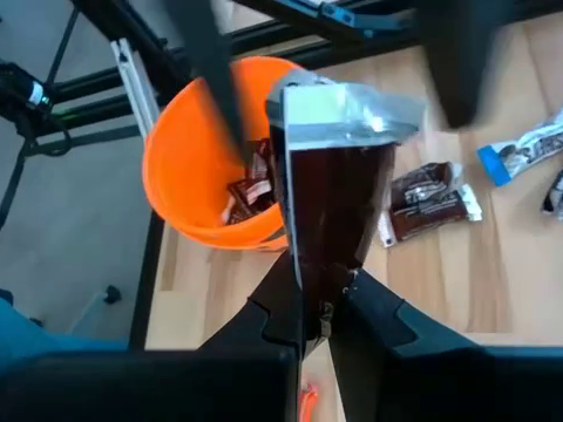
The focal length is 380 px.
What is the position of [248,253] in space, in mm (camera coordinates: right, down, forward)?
(-32, 41, 366)

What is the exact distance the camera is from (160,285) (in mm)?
389

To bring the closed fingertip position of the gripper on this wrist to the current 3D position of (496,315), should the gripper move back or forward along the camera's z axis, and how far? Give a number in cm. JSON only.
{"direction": "forward", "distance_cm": 16.2}

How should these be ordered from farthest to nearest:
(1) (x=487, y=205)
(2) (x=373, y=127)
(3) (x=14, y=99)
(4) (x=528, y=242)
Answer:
1. (3) (x=14, y=99)
2. (1) (x=487, y=205)
3. (4) (x=528, y=242)
4. (2) (x=373, y=127)

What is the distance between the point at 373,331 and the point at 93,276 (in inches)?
65.35

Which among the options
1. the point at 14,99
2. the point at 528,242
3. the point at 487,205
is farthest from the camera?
the point at 14,99

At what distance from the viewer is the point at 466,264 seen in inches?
11.49

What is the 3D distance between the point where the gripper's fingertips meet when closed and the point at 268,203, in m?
0.221

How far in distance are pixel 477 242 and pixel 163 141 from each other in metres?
0.262

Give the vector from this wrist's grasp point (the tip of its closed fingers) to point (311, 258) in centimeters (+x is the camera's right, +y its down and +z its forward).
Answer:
(-0.6, -0.8, -3.1)

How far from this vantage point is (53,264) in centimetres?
163.7

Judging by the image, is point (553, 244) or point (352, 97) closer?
point (352, 97)

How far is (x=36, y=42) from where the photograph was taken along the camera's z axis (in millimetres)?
2429

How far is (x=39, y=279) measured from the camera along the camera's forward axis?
1634 millimetres

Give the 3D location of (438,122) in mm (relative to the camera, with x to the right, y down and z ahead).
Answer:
(143, -81, 344)

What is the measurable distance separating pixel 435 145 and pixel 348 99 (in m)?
0.299

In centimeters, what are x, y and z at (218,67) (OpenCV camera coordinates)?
(-1.2, -2.7, 7.1)

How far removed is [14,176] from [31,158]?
0.123 meters

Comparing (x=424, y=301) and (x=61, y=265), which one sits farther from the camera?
(x=61, y=265)

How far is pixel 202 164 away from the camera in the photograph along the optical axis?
34.4 cm

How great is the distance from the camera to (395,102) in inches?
2.73

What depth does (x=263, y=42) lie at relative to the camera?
45.4 cm

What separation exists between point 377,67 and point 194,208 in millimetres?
237

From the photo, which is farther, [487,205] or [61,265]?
[61,265]

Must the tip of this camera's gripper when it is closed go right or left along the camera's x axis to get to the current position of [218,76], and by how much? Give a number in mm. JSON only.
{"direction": "left", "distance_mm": 24}

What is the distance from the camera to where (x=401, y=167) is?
13.43 inches

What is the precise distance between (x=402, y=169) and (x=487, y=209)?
0.077 m
